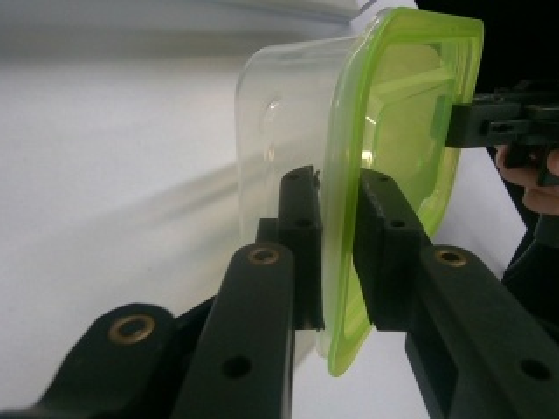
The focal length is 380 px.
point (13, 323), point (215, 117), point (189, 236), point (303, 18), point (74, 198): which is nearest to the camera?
point (13, 323)

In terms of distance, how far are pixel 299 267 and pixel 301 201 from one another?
0.062 feet

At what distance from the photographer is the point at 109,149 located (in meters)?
0.165

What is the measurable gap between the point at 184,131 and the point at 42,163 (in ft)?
0.212

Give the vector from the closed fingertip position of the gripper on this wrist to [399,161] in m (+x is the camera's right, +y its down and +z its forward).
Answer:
(0.051, -0.021, 0.093)

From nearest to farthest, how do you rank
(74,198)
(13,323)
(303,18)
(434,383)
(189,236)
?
(434,383) < (13,323) < (74,198) < (189,236) < (303,18)

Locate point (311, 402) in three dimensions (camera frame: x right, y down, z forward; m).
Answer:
(0.016, 0.095, 0.186)

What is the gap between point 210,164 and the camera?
0.643ft

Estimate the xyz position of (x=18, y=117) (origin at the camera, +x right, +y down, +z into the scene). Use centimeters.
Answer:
(-9.6, -3.4, 14.7)

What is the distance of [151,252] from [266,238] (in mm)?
88

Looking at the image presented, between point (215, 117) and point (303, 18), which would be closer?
point (215, 117)

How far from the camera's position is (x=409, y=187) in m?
0.214

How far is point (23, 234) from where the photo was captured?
13.6cm

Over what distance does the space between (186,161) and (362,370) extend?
0.497 feet

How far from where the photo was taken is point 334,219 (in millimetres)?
102

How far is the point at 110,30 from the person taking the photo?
0.606 ft

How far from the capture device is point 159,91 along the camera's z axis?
191 millimetres

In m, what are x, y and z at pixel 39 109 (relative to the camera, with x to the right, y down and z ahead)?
(-0.092, -0.039, 0.152)

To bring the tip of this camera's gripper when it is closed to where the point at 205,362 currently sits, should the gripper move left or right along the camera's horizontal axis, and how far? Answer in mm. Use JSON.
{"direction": "left", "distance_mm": 23}

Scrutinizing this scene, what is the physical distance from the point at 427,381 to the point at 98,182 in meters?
0.140

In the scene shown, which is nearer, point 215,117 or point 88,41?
point 88,41

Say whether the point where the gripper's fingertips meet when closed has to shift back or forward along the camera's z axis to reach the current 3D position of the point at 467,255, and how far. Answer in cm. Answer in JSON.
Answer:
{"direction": "back", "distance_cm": 3.2}

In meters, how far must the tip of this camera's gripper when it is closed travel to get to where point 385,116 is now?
0.091

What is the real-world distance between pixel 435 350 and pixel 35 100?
0.164 metres

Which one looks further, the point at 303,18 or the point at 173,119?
the point at 303,18

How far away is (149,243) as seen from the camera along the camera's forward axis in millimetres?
162

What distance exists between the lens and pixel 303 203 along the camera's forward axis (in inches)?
3.73
